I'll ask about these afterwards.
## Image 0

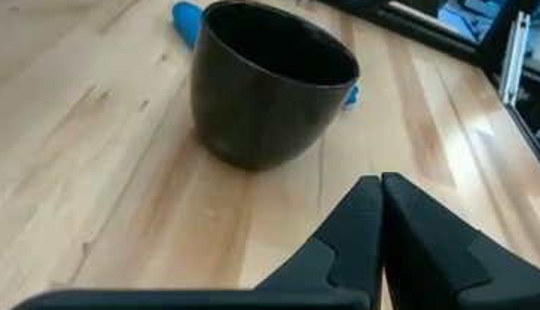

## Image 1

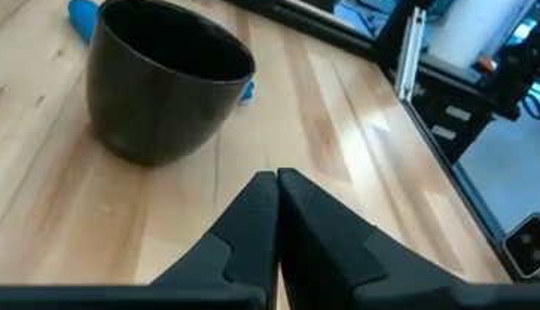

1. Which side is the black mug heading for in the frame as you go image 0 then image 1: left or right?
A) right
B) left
B) left
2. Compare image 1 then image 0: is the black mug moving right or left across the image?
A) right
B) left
A) right
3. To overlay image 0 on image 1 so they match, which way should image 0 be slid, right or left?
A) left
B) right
A) left
